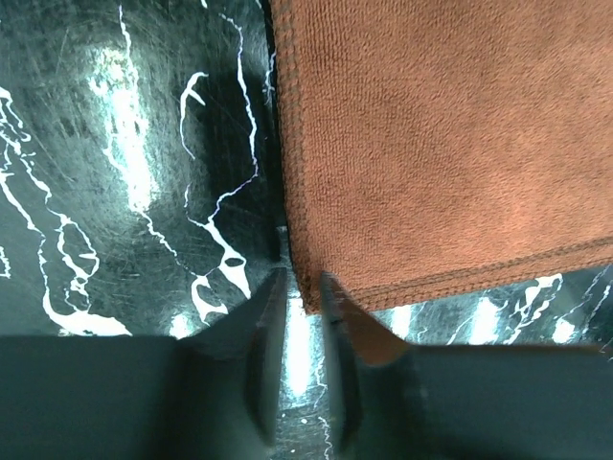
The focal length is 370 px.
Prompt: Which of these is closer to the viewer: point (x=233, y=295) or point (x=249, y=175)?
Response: point (x=249, y=175)

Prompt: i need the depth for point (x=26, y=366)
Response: about 32 millimeters

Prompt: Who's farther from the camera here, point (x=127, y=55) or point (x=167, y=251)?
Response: point (x=167, y=251)

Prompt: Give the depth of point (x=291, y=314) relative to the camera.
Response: about 173 millimeters

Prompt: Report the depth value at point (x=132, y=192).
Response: about 127 millimeters

